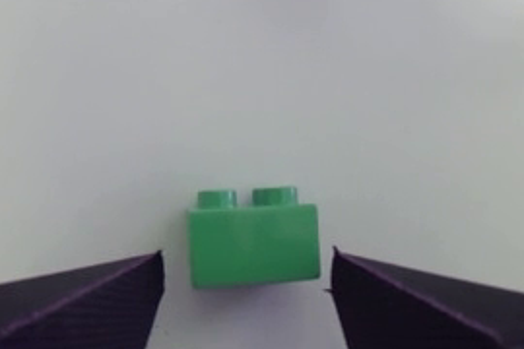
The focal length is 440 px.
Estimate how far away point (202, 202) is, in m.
0.128
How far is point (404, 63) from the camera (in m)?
0.148
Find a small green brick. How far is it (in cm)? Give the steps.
Pixel: (255, 237)
Endpoints: (189, 241), (317, 233)
Apparent size = √((317 − 189)² + (241 − 233)²) = 128 px
True size ≈ 3.1 cm
Distance from the camera = focal length × true size / apparent size = 440 × 3.1 / 128 = 10.7 cm
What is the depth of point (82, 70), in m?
0.132
